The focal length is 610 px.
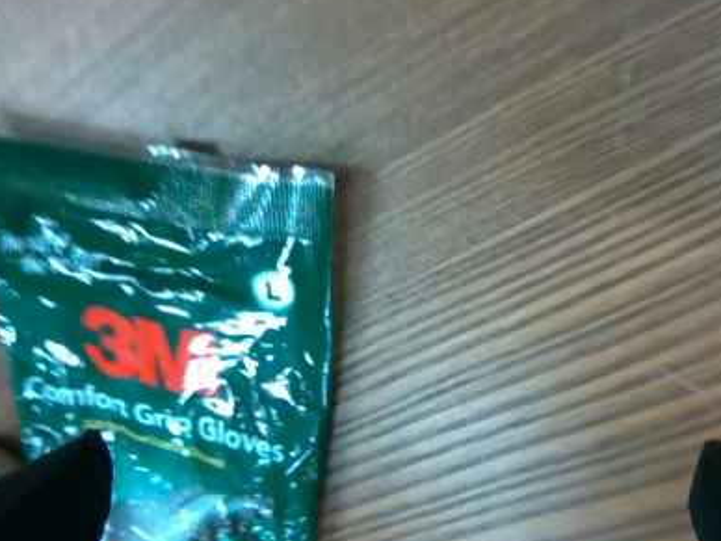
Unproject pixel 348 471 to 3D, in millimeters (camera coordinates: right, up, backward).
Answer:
(-4, -79, -242)

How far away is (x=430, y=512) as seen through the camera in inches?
9.38

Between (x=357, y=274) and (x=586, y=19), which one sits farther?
(x=357, y=274)

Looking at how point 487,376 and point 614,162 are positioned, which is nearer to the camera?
point 614,162

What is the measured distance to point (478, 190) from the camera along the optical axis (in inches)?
7.23

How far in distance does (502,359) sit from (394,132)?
0.08 meters

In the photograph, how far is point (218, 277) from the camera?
20.9 cm

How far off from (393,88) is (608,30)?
0.06 meters

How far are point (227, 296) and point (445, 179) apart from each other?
8.4cm

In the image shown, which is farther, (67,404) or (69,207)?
(67,404)

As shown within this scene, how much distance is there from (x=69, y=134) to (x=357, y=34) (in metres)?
0.11

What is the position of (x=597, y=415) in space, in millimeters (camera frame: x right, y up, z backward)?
(81, -49, -201)

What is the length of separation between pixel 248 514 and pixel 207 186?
0.13 meters

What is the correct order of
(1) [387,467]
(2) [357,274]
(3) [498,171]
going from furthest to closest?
(1) [387,467] → (2) [357,274] → (3) [498,171]

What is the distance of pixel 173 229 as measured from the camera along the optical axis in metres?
0.21

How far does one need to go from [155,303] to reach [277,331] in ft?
0.15

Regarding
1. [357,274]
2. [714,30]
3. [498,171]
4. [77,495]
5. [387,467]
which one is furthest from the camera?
[387,467]

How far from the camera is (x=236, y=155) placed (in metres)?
0.20

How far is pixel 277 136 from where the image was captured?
0.645 feet

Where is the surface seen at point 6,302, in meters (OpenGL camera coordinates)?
(-0.135, -0.012, -0.240)

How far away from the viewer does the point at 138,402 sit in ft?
0.79

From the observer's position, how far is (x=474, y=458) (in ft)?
0.73

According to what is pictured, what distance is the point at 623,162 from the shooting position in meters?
0.17
